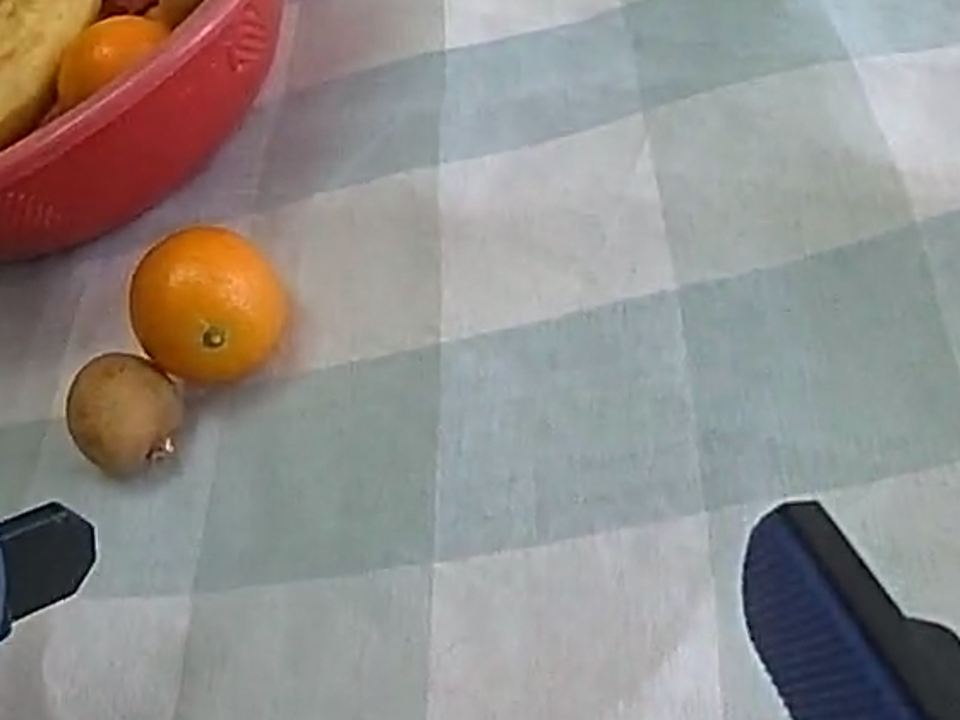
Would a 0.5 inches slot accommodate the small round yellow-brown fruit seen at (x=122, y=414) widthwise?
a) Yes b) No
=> b
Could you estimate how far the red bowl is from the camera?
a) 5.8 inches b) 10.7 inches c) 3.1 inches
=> b
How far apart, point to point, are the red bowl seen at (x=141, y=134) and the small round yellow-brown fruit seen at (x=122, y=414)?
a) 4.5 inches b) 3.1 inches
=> b
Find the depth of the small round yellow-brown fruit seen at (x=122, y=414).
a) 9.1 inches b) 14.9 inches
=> a
